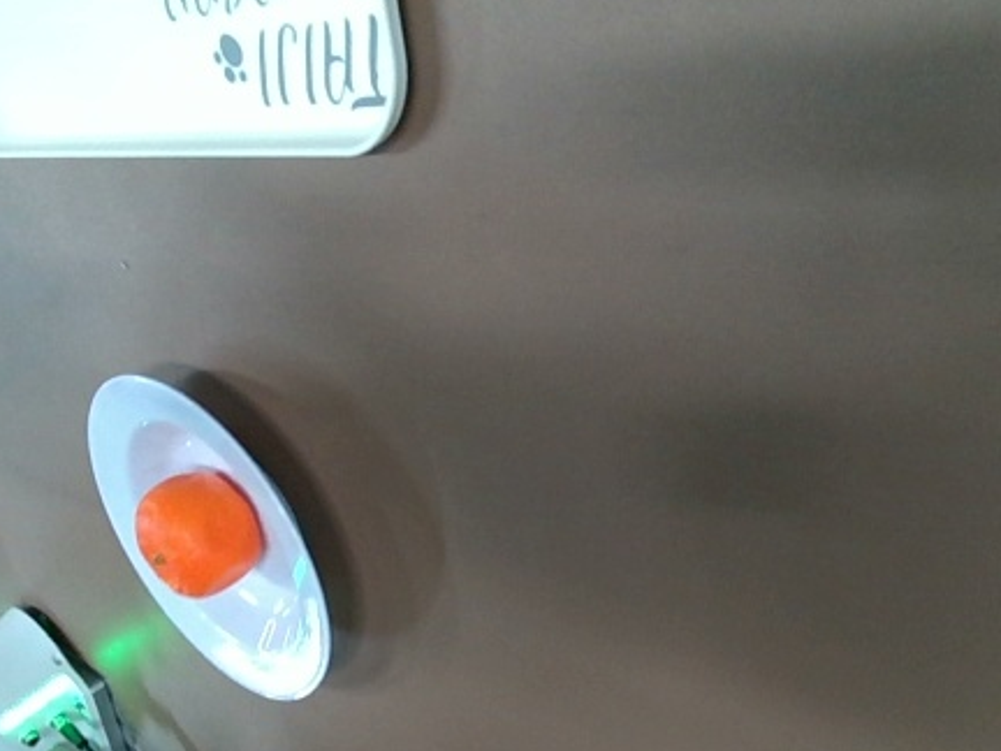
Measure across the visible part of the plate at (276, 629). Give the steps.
Actual size ≈ 21.3 cm
Opposite edges: (112, 381), (310, 692)
Size in pixels = √((310 - 112)² + (692 - 381)²) = 369 px
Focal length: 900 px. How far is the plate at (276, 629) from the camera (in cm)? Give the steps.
Distance from the camera = focal length × actual size / size in pixels = 900 × 21.3 / 369 = 52.0 cm
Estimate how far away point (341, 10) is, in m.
0.327
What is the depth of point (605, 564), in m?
0.377
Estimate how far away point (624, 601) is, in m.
0.381
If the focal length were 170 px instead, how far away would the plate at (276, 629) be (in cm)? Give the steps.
Distance from the camera = focal length × actual size / size in pixels = 170 × 21.3 / 369 = 9.8 cm
